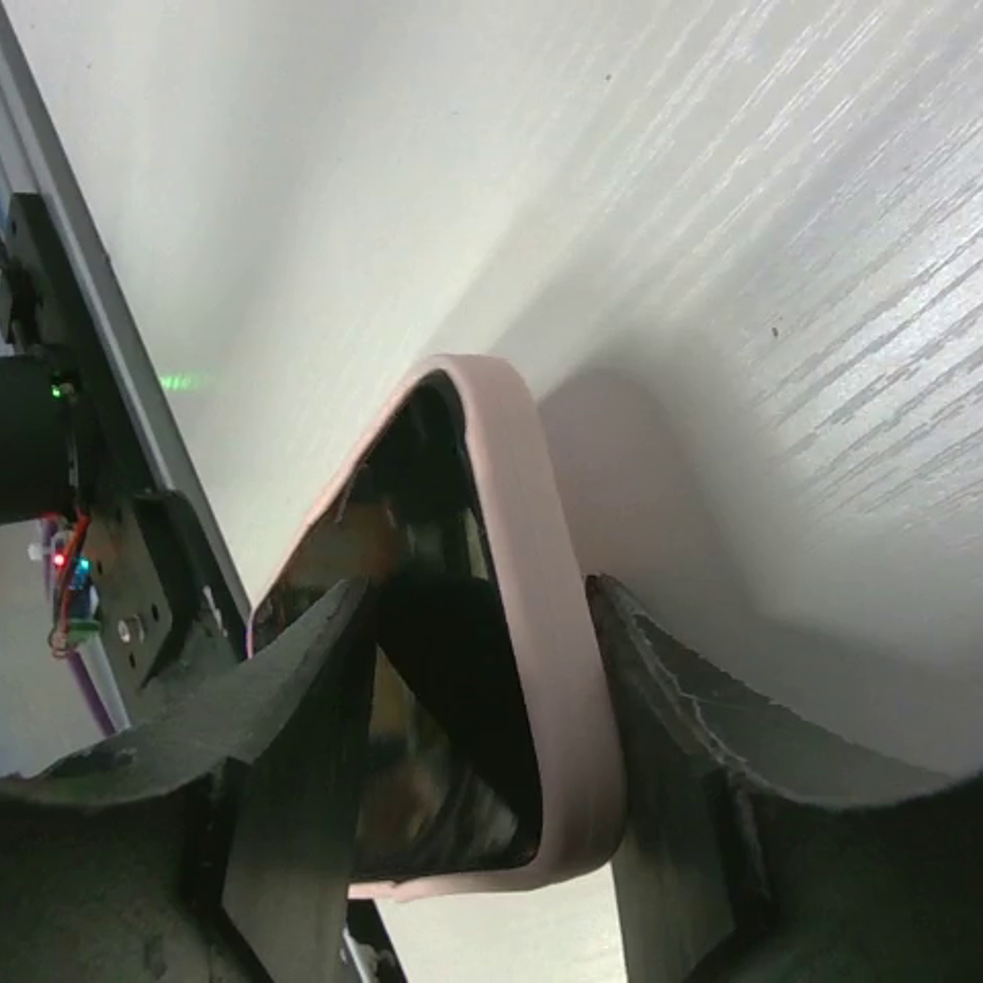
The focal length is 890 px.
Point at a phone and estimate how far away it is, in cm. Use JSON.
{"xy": [496, 779], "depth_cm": 11.8}
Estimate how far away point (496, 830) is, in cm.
11.8
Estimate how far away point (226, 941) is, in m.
0.07
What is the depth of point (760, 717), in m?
0.09
